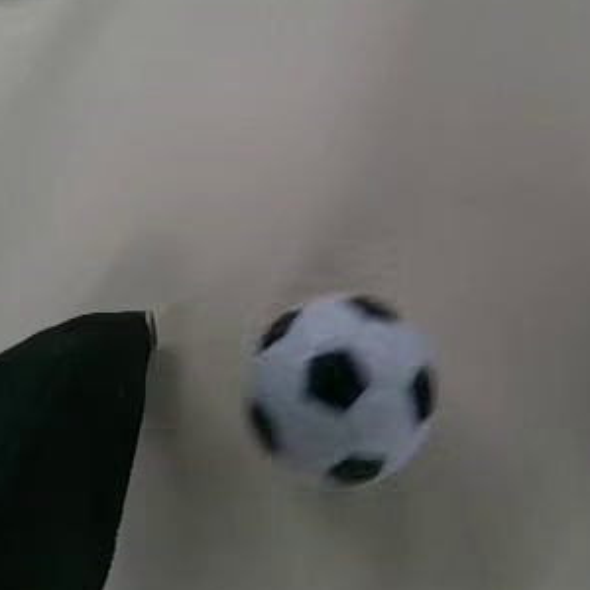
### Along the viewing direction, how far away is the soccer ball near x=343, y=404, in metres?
0.09

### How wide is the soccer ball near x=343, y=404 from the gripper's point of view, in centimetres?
2

